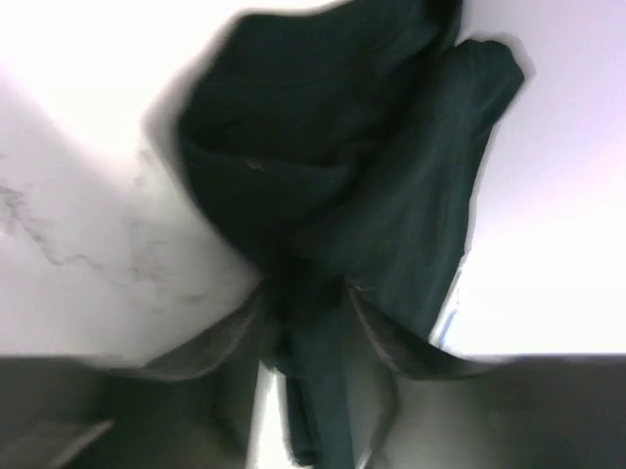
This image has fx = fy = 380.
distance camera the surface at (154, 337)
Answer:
114 millimetres
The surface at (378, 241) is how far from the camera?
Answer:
171 millimetres
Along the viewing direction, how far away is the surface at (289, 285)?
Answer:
145 millimetres
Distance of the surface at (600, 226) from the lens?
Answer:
318 millimetres
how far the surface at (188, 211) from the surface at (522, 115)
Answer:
275 millimetres
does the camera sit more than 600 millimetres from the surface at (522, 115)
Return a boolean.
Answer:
False
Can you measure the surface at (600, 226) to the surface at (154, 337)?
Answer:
357 millimetres
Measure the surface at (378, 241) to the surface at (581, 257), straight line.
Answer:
286 millimetres
